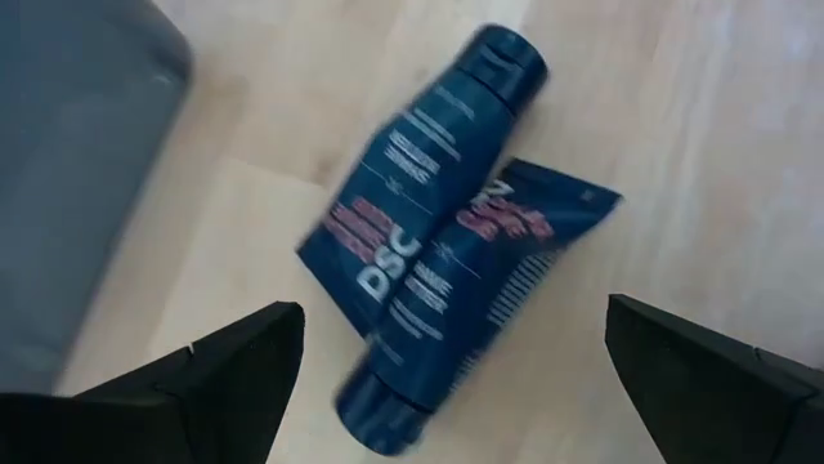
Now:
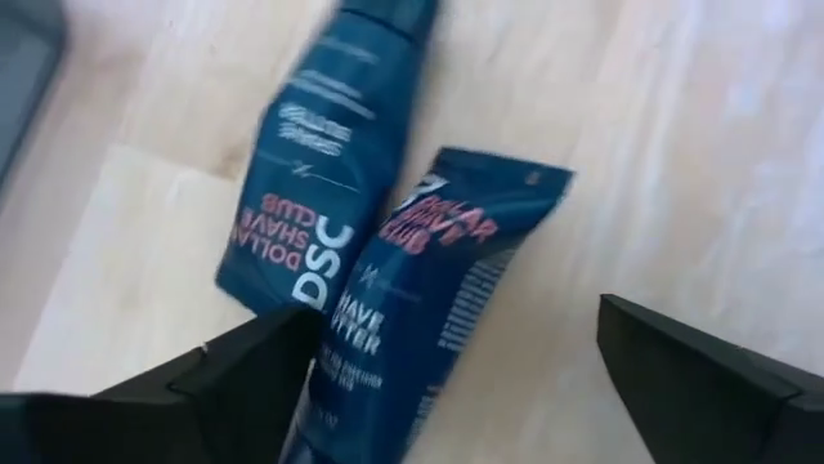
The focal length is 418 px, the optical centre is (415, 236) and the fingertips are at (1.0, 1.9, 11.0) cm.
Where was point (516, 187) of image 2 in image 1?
[572, 201]
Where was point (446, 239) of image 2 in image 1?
[511, 231]
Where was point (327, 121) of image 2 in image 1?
[423, 154]
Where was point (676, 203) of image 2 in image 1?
[707, 210]
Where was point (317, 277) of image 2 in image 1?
[381, 273]
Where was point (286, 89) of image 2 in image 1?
[398, 119]
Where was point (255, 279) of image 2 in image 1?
[332, 260]
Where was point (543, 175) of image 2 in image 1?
[596, 195]
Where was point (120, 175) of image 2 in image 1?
[232, 182]
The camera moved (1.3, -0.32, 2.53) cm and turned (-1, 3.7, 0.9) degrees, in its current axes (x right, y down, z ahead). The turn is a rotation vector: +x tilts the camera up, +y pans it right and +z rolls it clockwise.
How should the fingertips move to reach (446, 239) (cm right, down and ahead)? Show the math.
Same point in image 1: (511, 231)
Lens distortion: small
Without the rotation = (511, 231) rotated by (1, -3.7, -0.9) degrees = (483, 223)
Parallax in x = 483 - 446 = 37 px
Pixels from centre = 483 - 415 = 68 px
Depth = (focal length · move right - pixels from centre · move ahead) / parallax = (418 · 1.3 - 68 · 2.53) / 37 = (543.4 - 172.04) / 37 = 371.36 / 37 = 10.0 cm
Right of the camera = (x - centre x) · depth / focal length = (446 - 415) · 10.0 / 418 = 0.7 cm
Down from the camera = (y - centre y) · depth / focal length = (239 - 236) · 10.0 / 418 = 0.1 cm
From the fingertips = (right, down, depth) - fingertips = (0.7, 0.1, 10.0) - (1.0, 1.9, 11.0) = (-0.3, -1.8, -1.0) cm
Would the fingertips close on that exact spot? no
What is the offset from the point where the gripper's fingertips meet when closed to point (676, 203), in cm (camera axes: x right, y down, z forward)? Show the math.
Same point in image 1: (707, 210)
Lens distortion: small
Without the rotation = (707, 210) rotated by (1, -3.7, -0.9) degrees = (668, 200)
Parallax in x = 668 - 676 = -8 px, too small to triangulate
Depth ≈ 11.8 cm
Right of the camera = (x - centre x) · depth / focal length = (676 - 415) · 11.8 / 418 = 7.4 cm
Down from the camera = (y - centre y) · depth / focal length = (203 - 236) · 11.8 / 418 = -0.9 cm
From the fingertips = (right, down, depth) - fingertips = (7.4, -0.9, 11.8) - (1.0, 1.9, 11.0) = (6.4, -2.8, 0.8) cm
Would the fingertips close on that exact spot? no
